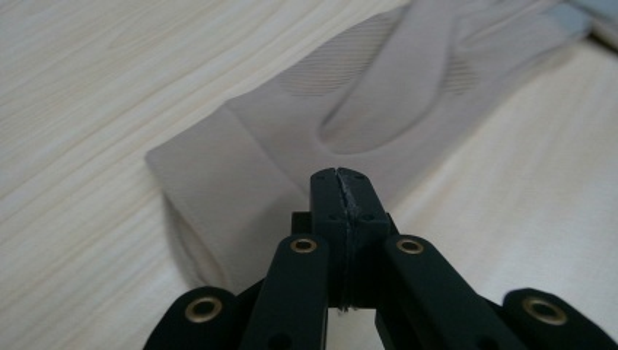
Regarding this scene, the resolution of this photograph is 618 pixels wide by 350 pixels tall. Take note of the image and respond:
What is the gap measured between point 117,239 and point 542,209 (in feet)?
0.63

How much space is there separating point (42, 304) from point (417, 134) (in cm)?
18.2

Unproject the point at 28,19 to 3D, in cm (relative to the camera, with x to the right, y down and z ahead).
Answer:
(-18.2, -10.1, 20.4)

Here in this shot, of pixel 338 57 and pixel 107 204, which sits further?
pixel 338 57

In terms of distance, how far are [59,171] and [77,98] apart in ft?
0.15

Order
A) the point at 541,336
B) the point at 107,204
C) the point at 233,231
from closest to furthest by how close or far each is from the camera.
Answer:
the point at 541,336
the point at 233,231
the point at 107,204

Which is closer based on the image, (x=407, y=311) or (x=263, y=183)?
(x=407, y=311)

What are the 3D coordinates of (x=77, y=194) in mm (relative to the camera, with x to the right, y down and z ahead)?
(-110, 9, 149)

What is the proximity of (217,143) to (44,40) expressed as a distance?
14.1cm

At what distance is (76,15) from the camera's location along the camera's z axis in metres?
0.20

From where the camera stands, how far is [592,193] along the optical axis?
144mm

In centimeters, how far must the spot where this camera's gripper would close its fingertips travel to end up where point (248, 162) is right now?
5.8

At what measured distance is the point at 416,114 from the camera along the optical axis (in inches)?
6.48

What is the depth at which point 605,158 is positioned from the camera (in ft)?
0.50

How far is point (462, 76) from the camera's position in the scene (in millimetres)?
176

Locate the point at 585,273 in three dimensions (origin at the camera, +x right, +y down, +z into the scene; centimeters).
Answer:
(11.3, 4.0, 12.9)

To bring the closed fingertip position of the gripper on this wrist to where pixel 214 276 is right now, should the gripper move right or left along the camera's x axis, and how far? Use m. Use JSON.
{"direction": "left", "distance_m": 0.043}

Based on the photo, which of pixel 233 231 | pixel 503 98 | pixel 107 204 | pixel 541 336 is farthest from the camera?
pixel 503 98

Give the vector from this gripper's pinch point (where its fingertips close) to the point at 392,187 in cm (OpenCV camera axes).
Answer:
(2.9, -0.2, 3.4)

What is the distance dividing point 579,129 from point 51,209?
0.855ft

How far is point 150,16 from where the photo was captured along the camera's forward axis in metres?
0.20

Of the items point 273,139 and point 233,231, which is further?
point 273,139

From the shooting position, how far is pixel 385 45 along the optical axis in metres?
0.19

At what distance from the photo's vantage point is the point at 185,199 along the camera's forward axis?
0.15 m

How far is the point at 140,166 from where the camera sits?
0.507 feet

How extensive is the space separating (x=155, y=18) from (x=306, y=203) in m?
0.16

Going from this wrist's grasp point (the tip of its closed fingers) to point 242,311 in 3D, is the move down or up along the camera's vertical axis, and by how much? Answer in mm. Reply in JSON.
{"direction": "down", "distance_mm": 19}
